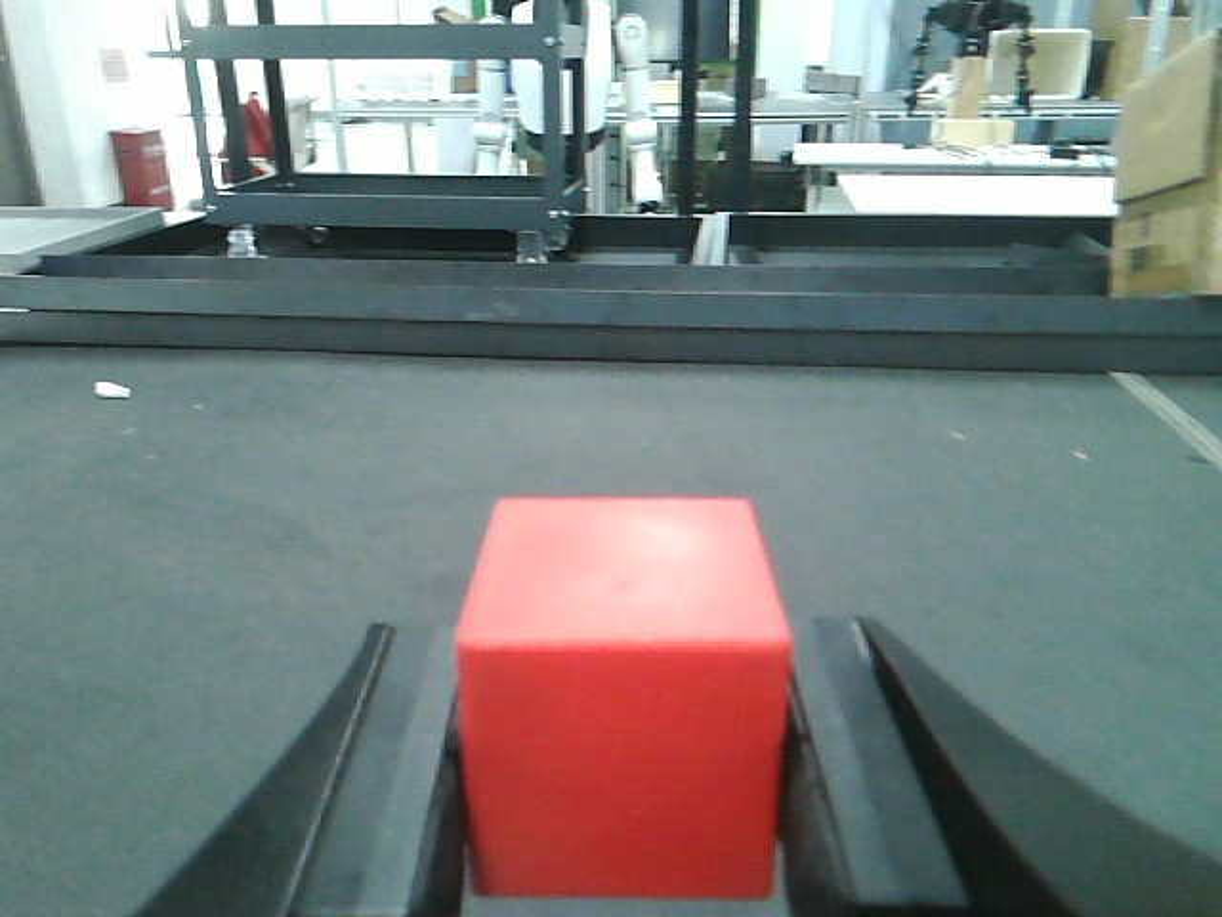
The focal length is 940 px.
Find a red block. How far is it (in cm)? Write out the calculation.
Location: (625, 644)
Edge pixels: (459, 698), (787, 698)
Apparent size = 787 - 459 = 328 px
Actual size ≈ 3.4 cm
Distance from the camera = focal length × actual size / apparent size = 940 × 3.4 / 328 = 9.7 cm
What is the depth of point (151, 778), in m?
0.463
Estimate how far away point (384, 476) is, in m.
0.770
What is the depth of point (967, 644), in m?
0.551
